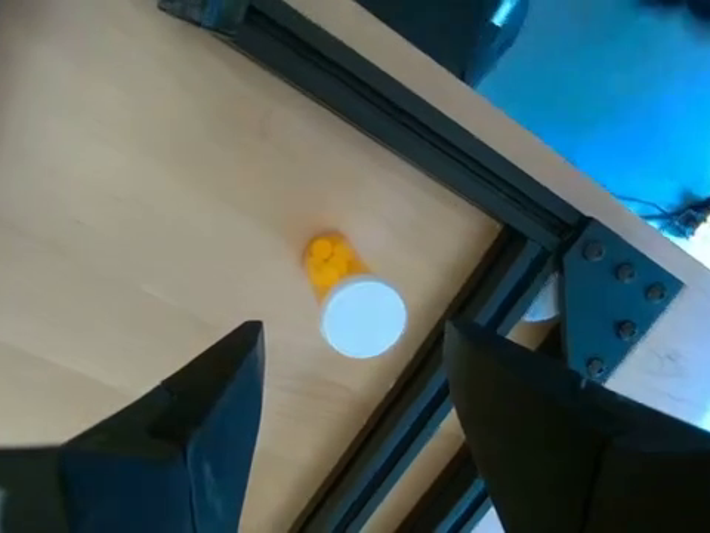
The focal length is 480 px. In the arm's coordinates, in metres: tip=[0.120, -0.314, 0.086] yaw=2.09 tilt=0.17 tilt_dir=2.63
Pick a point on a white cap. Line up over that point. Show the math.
White cap: at (352, 302)
Where the gripper would land: (324, 295)
Gap right in the image ≈ 0.008 m
Gap up in the image ≈ -0.001 m
Image right, in the arm's axes = (cos(yaw), sin(yaw)) = (cos(2.09), sin(2.09)) = (-0.496, 0.868)
Image up, in the arm's axes = (-sin(yaw), cos(yaw)) = (-0.868, -0.496)
Move = gap right · image right + gap up · image up = 0.008 · (-0.496, 0.868) + (-0.001) · (-0.868, -0.496) = (-0.003, 0.007) m
Target = tip + move = (0.120, -0.314) + (-0.003, 0.007) = (0.117, -0.307) m
Distance to move = √((-0.003)² + 0.007²) = 0.008 m
Already lined up (within 0.02 m)? 0.008 < 0.02, so yes
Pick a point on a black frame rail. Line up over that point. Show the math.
Black frame rail: at (426, 135)
Where the gripper would land: (324, 295)
Gap right in the image ≈ 0.046 m
Gap up in the image ≈ 0.046 m
Image right, in the arm's axes = (cos(yaw), sin(yaw)) = (cos(2.09), sin(2.09)) = (-0.496, 0.868)
Image up, in the arm's axes = (-sin(yaw), cos(yaw)) = (-0.868, -0.496)
Move = gap right · image right + gap up · image up = 0.046 · (-0.496, 0.868) + 0.046 · (-0.868, -0.496) = (-0.063, 0.017) m
Target = tip + move = (0.120, -0.314) + (-0.063, 0.017) = (0.057, -0.297) m
Distance to move = √((-0.063)² + 0.017²) = 0.065 m
Already lined up (within 0.02 m)? 0.065 ≥ 0.02, so no
